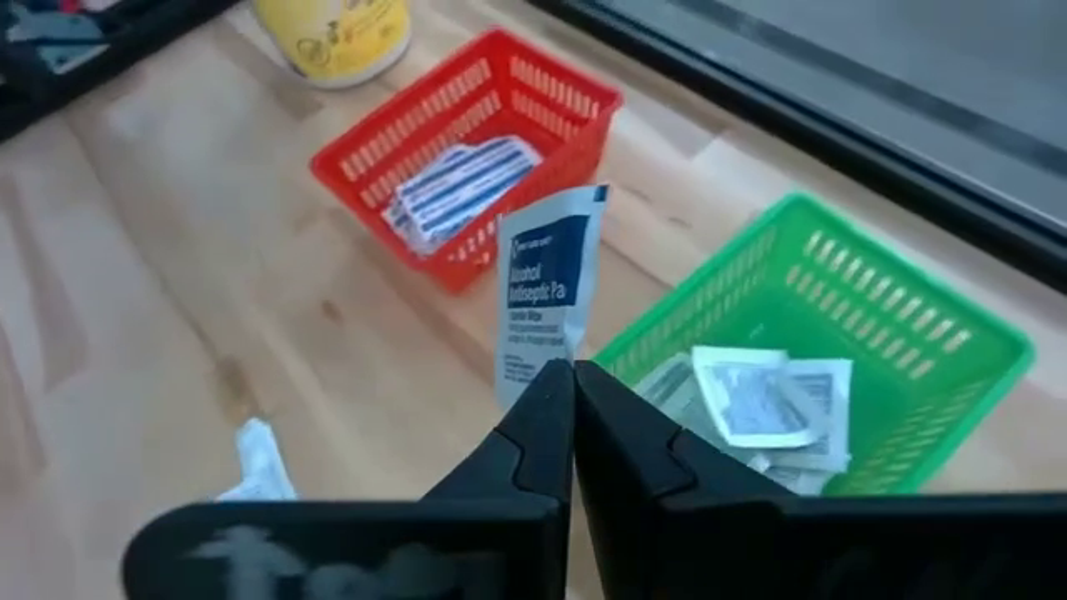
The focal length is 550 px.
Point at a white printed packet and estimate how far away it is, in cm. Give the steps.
Location: (764, 414)
Edges: (704, 397), (809, 397)
Size in pixels = 809 − 704 = 105 px
Physical size ≈ 4.5 cm
Depth = focal length × physical size ÷ size in pixels = 550 × 4.5 ÷ 105 = 23.6 cm
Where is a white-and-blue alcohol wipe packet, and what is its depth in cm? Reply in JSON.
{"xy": [551, 232], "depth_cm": 11.8}
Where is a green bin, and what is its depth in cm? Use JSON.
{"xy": [806, 290], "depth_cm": 27.6}
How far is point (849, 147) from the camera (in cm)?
31.0
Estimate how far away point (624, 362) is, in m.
0.239
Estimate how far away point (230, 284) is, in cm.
35.0
